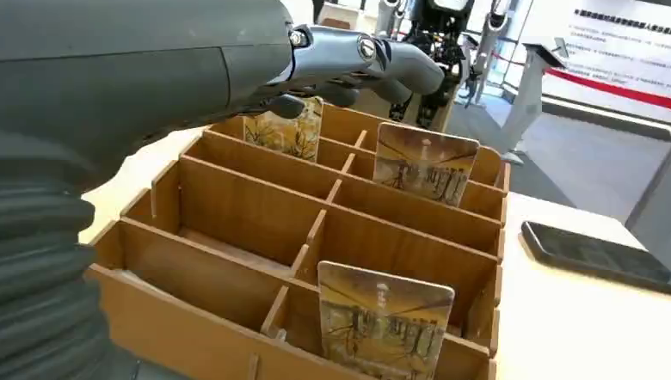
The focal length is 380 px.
The surface at (x=427, y=305) is at a depth of 139 millimeters.
Straight-line distance, the surface at (x=212, y=229) to the surface at (x=484, y=246): 163 millimeters.
Looking through the camera, the surface at (x=212, y=229) is about 235 millimeters away.
In the comparison between the surface at (x=565, y=306) and the surface at (x=443, y=49), the closer to the camera is the surface at (x=565, y=306).
